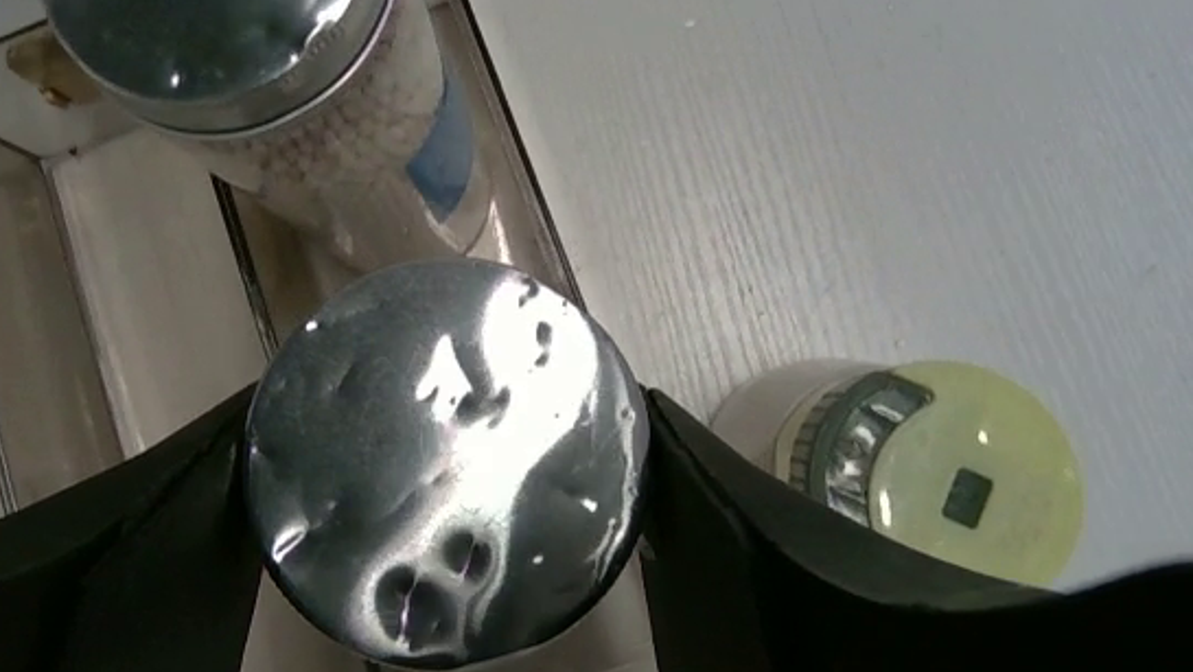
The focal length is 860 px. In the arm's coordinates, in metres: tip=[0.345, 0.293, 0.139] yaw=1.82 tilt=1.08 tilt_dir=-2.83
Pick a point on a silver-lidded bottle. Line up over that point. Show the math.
Silver-lidded bottle: at (443, 458)
Going straight down, the gripper lands at: (456, 406)
Offset right in the picture: about 0.004 m
Offset up in the picture: about -0.009 m
Picture right, in the arm's axes = (cos(yaw), sin(yaw)) = (cos(1.82), sin(1.82)) = (-0.247, 0.969)
Picture up, in the arm's axes = (-sin(yaw), cos(yaw)) = (-0.969, -0.247)
Move = offset right * picture right + offset up * picture up = 0.004 * (-0.247, 0.969) + (-0.009) * (-0.969, -0.247) = (0.008, 0.006) m
Target = tip + move = (0.345, 0.293) + (0.008, 0.006) = (0.353, 0.299) m
Length of the move = sqrt(0.008^2 + 0.006^2) = 0.010 m
Lined up before the move (within 0.02 m)? 0.010 < 0.02, so yes
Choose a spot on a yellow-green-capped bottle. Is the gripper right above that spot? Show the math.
Yellow-green-capped bottle: at (942, 473)
Going straight down, the gripper lands at: (456, 406)
Offset right in the picture: about 0.085 m
Offset up in the picture: about -0.010 m
Picture right, in the arm's axes = (cos(yaw), sin(yaw)) = (cos(1.82), sin(1.82)) = (-0.247, 0.969)
Picture up, in the arm's axes = (-sin(yaw), cos(yaw)) = (-0.969, -0.247)
Move = offset right * picture right + offset up * picture up = 0.085 * (-0.247, 0.969) + (-0.010) * (-0.969, -0.247) = (-0.011, 0.085) m
Target = tip + move = (0.345, 0.293) + (-0.011, 0.085) = (0.334, 0.378) m
Length of the move = sqrt((-0.011)^2 + 0.085^2) = 0.086 m
Lined up (within 0.02 m)? 0.086 >= 0.02, so no
